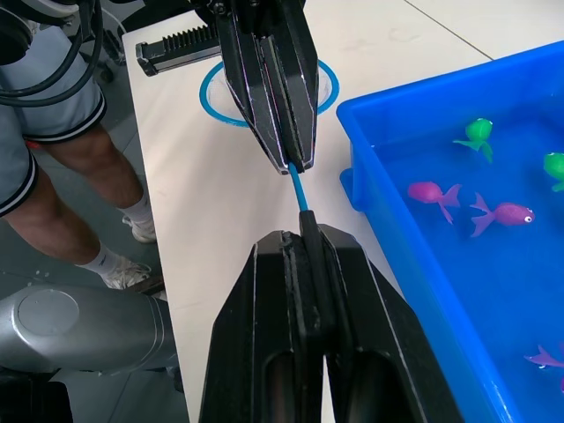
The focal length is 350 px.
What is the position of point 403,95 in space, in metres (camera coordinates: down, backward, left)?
(-0.084, -0.255, -0.090)

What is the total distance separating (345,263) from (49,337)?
37.6 cm

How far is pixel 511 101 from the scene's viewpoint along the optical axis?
283 millimetres

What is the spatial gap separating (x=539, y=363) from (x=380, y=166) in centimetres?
14.9

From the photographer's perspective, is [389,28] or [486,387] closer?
[486,387]

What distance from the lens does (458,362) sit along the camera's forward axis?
0.166m

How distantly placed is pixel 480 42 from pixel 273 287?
48.6cm

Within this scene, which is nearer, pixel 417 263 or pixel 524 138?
pixel 417 263

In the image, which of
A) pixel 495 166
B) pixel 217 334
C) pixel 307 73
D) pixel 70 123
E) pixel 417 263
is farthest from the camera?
pixel 70 123

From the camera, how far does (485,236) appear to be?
250 mm

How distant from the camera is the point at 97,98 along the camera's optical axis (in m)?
0.742

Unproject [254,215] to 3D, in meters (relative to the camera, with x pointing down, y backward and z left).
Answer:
(0.006, -0.325, 0.026)

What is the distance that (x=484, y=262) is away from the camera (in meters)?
0.241

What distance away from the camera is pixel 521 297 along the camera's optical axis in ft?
0.740

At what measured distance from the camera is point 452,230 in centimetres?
25.7

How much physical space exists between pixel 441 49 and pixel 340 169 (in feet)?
0.784

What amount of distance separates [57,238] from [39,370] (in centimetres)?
56.9

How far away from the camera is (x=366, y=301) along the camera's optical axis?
0.209 feet

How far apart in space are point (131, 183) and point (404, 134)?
2.757ft

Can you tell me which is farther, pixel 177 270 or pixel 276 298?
pixel 177 270

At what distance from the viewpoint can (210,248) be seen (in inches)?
12.32

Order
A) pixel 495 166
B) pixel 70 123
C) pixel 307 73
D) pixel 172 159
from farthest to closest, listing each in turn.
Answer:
1. pixel 70 123
2. pixel 172 159
3. pixel 495 166
4. pixel 307 73

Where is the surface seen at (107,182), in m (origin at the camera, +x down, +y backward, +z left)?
(-0.069, -0.900, 0.458)
